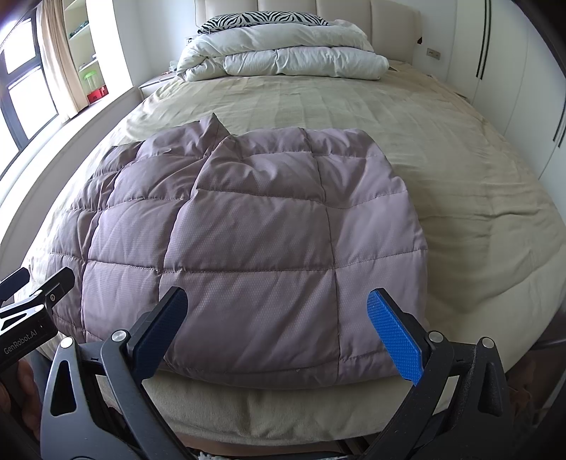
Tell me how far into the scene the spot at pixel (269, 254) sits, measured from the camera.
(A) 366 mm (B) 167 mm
(B) 167 mm
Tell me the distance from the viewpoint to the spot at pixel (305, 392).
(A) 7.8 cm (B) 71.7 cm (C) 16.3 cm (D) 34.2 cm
(C) 16.3 cm
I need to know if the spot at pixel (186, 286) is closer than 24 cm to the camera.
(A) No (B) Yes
(B) Yes
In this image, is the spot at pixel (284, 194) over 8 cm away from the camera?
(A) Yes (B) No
(A) Yes
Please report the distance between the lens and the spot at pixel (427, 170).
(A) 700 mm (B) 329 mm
(B) 329 mm
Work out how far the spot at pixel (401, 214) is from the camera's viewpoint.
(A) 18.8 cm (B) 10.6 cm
(A) 18.8 cm
